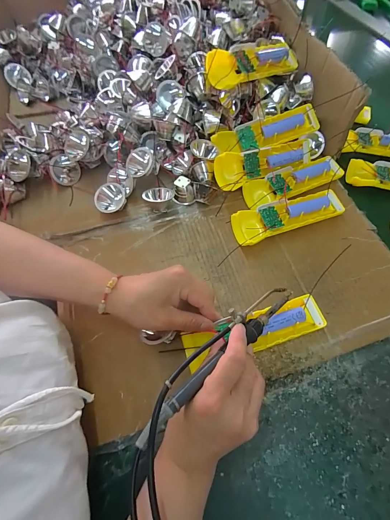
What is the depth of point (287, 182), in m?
0.420
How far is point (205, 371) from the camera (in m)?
0.248
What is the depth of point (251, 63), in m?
0.405
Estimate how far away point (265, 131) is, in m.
0.413
